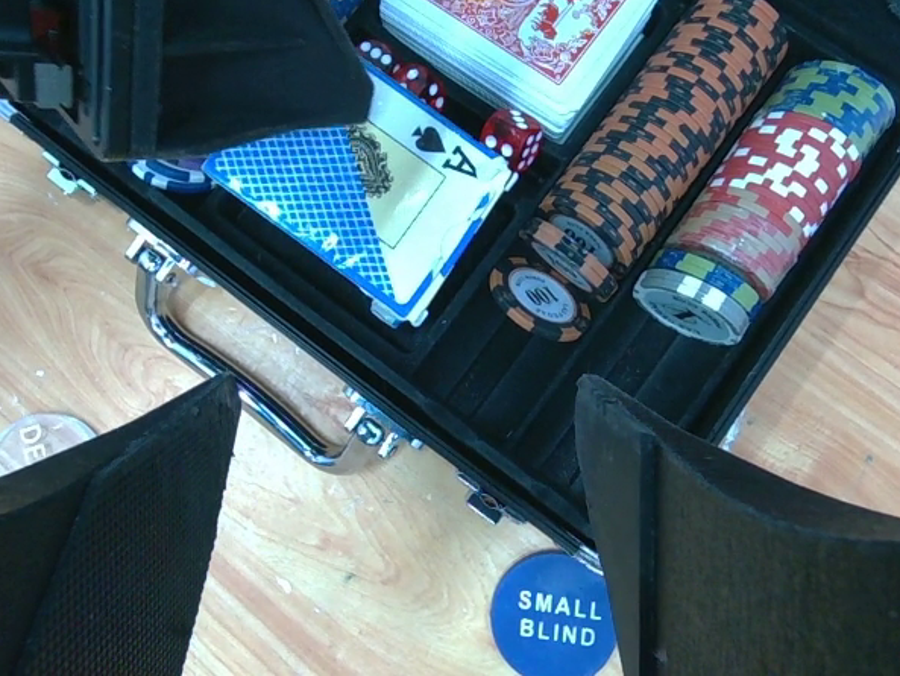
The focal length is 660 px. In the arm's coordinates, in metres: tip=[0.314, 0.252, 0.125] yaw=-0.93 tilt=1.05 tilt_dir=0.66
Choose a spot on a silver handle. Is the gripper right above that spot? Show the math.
Silver handle: pixel (339, 459)
Where the gripper would land: (425, 404)
Error right in the image ~ -0.034 m
Error up in the image ~ -0.020 m
Image right, in the arm's axes = (cos(yaw), sin(yaw)) = (cos(-0.93), sin(-0.93)) = (0.598, -0.802)
Image up, in the arm's axes = (-sin(yaw), cos(yaw)) = (0.802, 0.598)
Move = error right * image right + error up * image up = -0.034 * (0.598, -0.802) + (-0.020) * (0.802, 0.598) = (-0.036, 0.015) m
Goal = tip + move = (0.314, 0.252) + (-0.036, 0.015) = (0.278, 0.267) m
Distance to move = sqrt((-0.036)**2 + 0.015**2) = 0.039 m
Lined up (within 0.02 m)? 0.039 >= 0.02, so no
